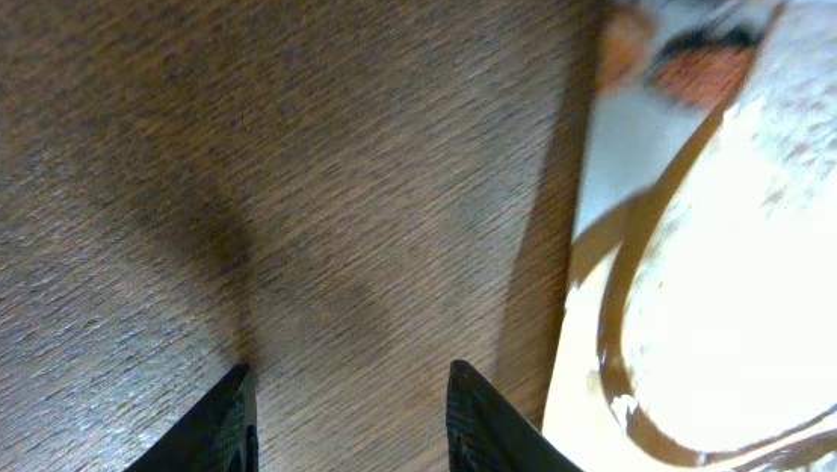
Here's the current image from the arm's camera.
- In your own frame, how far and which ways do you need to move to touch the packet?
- Right by 0.093 m, down by 0.028 m, forward by 0.027 m
